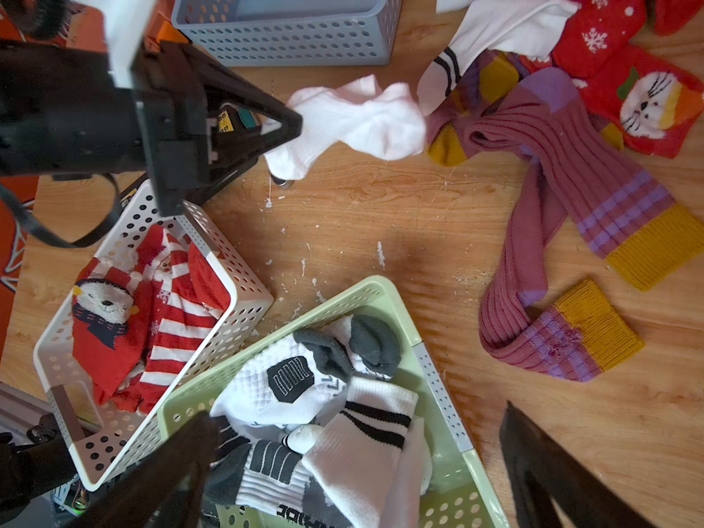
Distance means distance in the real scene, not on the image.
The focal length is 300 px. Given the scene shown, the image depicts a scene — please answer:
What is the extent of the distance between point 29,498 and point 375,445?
1.652ft

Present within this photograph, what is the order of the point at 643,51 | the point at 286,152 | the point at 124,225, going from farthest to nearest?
the point at 124,225 → the point at 643,51 → the point at 286,152

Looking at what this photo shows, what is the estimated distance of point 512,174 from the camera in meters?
0.307

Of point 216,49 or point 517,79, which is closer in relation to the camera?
point 517,79

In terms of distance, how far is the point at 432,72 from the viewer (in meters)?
0.320

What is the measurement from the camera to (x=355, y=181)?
0.369 meters

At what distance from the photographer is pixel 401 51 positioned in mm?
364

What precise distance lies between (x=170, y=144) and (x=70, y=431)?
16.38 inches

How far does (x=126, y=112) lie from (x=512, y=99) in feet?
0.979

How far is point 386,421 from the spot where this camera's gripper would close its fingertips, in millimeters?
211

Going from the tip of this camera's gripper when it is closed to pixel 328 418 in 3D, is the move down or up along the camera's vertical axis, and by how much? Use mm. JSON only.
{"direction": "down", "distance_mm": 104}

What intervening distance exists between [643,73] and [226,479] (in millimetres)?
540

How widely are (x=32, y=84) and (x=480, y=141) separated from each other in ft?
1.045

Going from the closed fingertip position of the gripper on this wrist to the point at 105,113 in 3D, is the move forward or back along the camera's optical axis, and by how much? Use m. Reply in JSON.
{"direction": "forward", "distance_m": 0.058}

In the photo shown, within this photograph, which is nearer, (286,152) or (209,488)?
(286,152)

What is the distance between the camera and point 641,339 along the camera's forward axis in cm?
25.8

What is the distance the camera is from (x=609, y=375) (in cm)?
26.4

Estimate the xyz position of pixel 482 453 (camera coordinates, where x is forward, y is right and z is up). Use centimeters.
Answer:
(29.3, 12.9, -17.4)

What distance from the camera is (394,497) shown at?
22.9 centimetres

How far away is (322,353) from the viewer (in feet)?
0.989

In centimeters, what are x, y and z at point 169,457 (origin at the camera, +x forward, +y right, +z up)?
(7.6, -4.6, -4.5)

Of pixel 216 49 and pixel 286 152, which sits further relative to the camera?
pixel 216 49

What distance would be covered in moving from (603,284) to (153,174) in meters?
0.366

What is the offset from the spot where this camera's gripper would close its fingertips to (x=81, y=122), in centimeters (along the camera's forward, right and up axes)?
(5.4, -13.9, 11.5)

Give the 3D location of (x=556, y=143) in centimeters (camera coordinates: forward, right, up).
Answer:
(25.4, 18.1, 9.9)

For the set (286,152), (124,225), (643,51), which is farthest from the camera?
(124,225)

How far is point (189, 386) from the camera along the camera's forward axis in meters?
0.319
